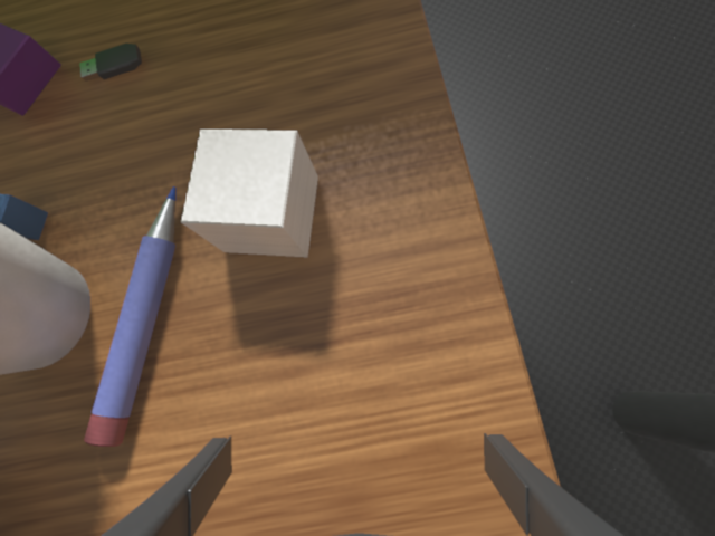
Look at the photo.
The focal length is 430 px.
**Question:** Please tell me the depth of point <41, 326> as seen from the camera. Measure in centimetres. Number only.
**Answer:** 20.9

**Question:** Camera-wise, the marker at <133, 332> or point <689, 156>, which is closer?
**Answer:** marker at <133, 332>

**Question:** If I'm looking through this camera, how far away is the cube at <251, 192>, in centimetres? Number only.
**Answer:** 19.8

**Question:** Find the distance between the plug at <112, 63> and the camera. Measure in centimetres. Number only.
**Answer:** 28.2

